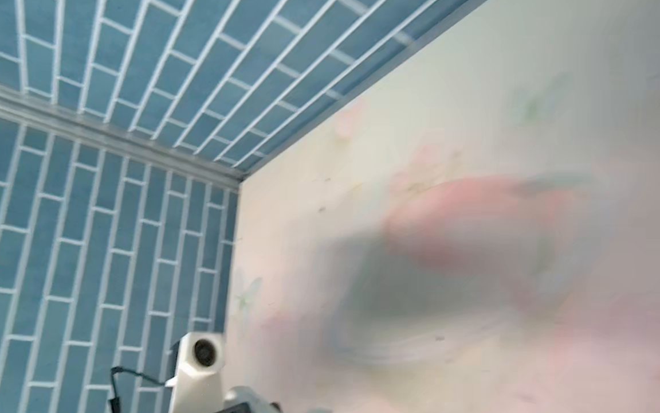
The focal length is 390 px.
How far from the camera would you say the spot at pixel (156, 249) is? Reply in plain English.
The spot at pixel (156, 249) lies at roughly 0.680 meters from the camera.

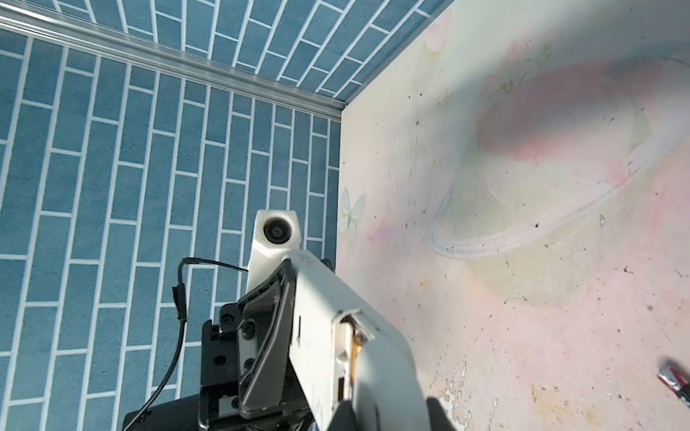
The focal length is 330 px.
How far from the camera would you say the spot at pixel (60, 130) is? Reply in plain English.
The spot at pixel (60, 130) lies at roughly 0.580 meters from the camera.

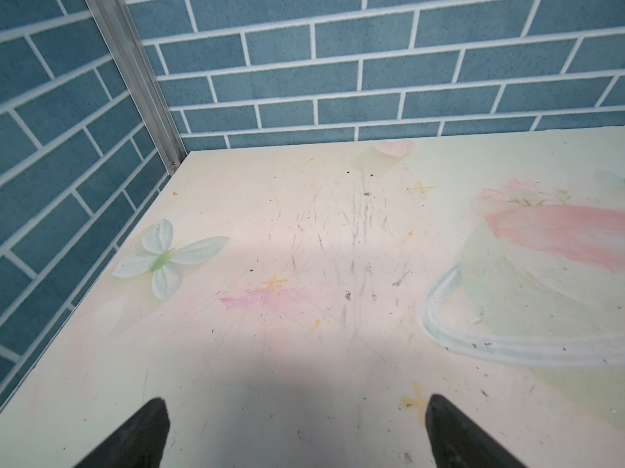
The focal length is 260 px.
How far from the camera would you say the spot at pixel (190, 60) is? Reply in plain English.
The spot at pixel (190, 60) lies at roughly 0.388 meters from the camera.

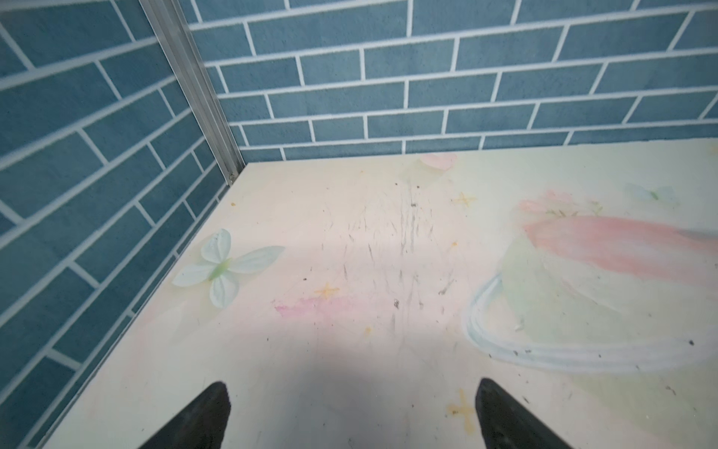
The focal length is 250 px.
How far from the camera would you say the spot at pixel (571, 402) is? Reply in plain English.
The spot at pixel (571, 402) lies at roughly 0.162 meters from the camera.

